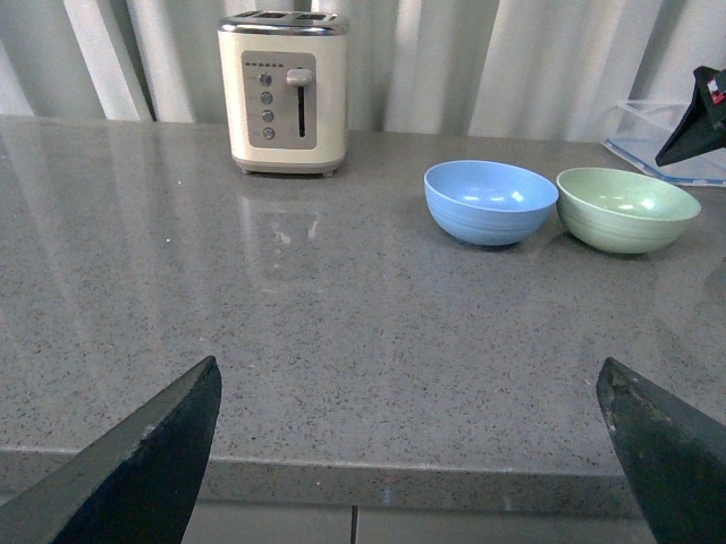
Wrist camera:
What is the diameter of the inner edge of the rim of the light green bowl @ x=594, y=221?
approx. 5.1in
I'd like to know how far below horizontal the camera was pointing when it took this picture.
approx. 32 degrees
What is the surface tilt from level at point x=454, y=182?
approx. 68 degrees
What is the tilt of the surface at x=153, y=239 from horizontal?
approx. 0 degrees
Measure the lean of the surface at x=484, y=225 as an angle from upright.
approx. 17 degrees
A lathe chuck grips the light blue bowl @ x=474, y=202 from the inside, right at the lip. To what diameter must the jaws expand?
approx. 4.9in
